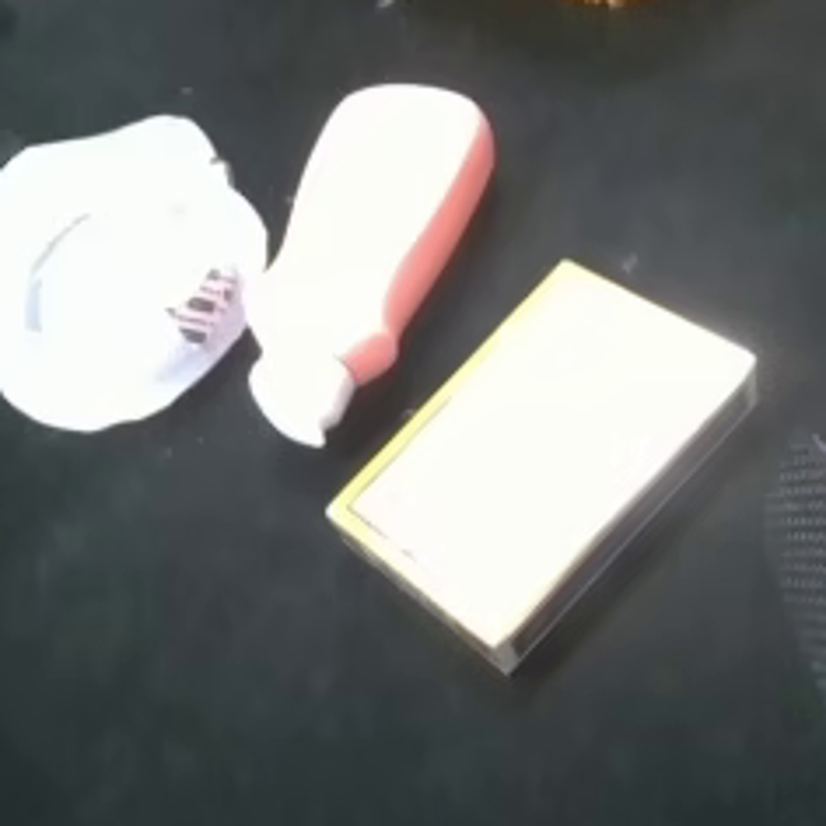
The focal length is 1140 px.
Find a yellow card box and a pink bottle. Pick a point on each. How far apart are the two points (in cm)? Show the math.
Yellow card box: pixel (505, 495), depth ≈ 28.1 cm
Pink bottle: pixel (404, 152), depth ≈ 33.3 cm
Gap in the image plane ≈ 10.3 cm
Depth gap = 33.3 − 28.1 = 5.2 cm
Total distance = √(gap in the image plane² + depth gap²) = √(10.3² + 5.2²) = 11.5 cm
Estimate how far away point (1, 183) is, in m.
0.39
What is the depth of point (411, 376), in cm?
32.9
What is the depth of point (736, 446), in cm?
28.1
